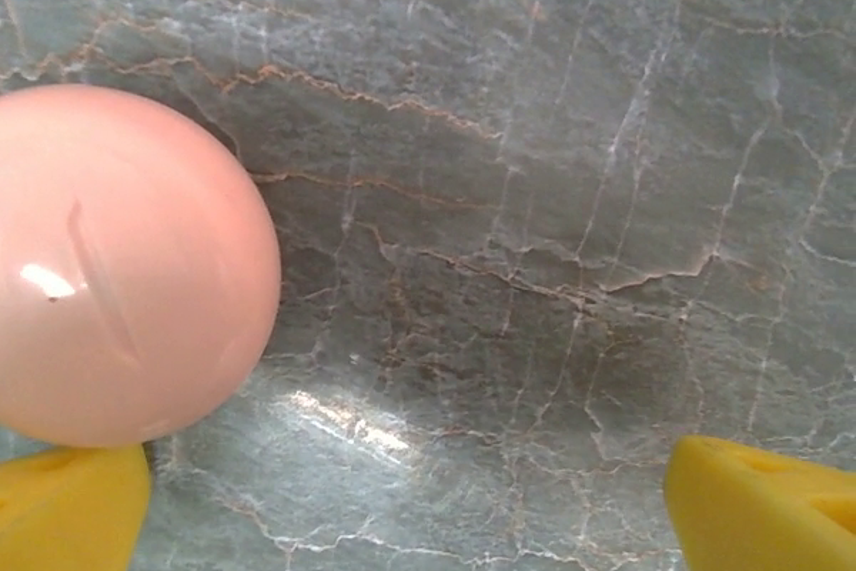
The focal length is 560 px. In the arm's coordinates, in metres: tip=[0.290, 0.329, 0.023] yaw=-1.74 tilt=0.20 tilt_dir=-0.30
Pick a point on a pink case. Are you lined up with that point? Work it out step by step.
Pink case: pixel (102, 263)
Spot straight below the gripper: (406, 441)
Offset right in the image ≈ -0.039 m
Offset up in the image ≈ 0.038 m
Image right, in the arm's axes = (cos(yaw), sin(yaw)) = (cos(-1.74), sin(-1.74)) = (-0.168, -0.986)
Image up, in the arm's axes = (-sin(yaw), cos(yaw)) = (0.986, -0.168)
Move = offset right · image right + offset up · image up = -0.039 · (-0.168, -0.986) + 0.038 · (0.986, -0.168) = (0.044, 0.032) m
Goal = tip + move = (0.290, 0.329) + (0.044, 0.032) = (0.334, 0.361) m
Distance to move = √(0.044² + 0.032²) = 0.054 m
Lined up (within 0.02 m)? 0.054 ≥ 0.02, so no
